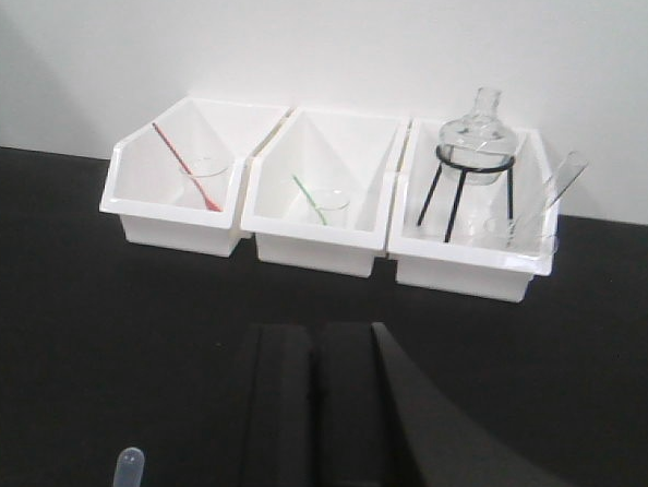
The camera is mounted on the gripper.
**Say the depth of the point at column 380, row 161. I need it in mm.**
Approx. 714 mm.

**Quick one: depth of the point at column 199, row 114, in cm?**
Approx. 73.0 cm.

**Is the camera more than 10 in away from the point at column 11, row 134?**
Yes.

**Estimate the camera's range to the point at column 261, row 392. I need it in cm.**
Approx. 9.1 cm.

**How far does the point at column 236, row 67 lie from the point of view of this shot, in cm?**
Approx. 70.1 cm.

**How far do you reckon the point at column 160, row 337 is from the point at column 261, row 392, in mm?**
Approx. 433 mm.

